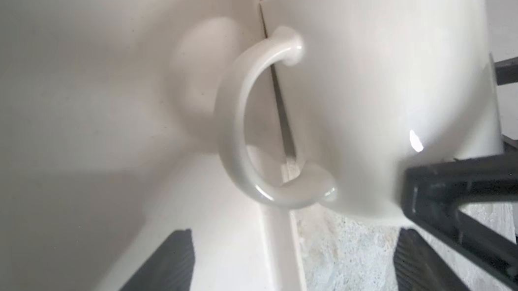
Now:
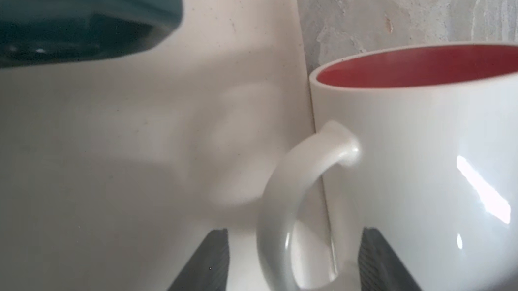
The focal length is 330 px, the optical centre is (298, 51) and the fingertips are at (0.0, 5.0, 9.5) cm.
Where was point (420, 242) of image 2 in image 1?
[361, 116]
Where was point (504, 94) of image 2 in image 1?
out of view
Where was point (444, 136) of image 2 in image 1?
[378, 13]
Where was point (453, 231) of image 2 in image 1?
[388, 103]
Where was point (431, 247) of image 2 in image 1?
[370, 119]
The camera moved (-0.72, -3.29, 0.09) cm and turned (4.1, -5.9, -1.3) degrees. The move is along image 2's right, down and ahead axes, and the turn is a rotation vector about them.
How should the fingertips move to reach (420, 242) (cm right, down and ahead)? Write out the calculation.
Same point in image 1: (361, 116)
Lens distortion: small
Without the rotation = (361, 116) rotated by (-4.1, 5.9, 1.3) degrees = (397, 145)
Disparity in y = 145 - 242 = -97 px
Pixels from centre = 145 - 51 = 94 px
Depth = (focal length * move down - pixels from centre * move ahead) / disparity = (330 * (-3.29) - 94 * 0.09) / (-97) = (-1085.7 - 8.46) / (-97) = -1094.16 / (-97) = 11.3 cm
Right of the camera ~ 4.2 cm
Down from the camera ~ 6.1 cm
From the fingertips = (right, down, depth) - fingertips = (4.2, 6.1, 11.3) - (0.0, 5.0, 9.5) = (4.2, 1.1, 1.8) cm
Between the fingers? maybe
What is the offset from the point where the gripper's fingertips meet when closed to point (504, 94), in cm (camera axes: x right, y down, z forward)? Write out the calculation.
Same point in image 1: out of view, so can't triangulate
Depth by eye ~ 10.3 cm
Right of the camera ~ 6.5 cm
Down from the camera ~ 1.2 cm
From the fingertips = (right, down, depth) - fingertips = (6.5, 1.2, 10.3) - (0.0, 5.0, 9.5) = (6.5, -3.8, 0.8) cm
Between the fingers? no
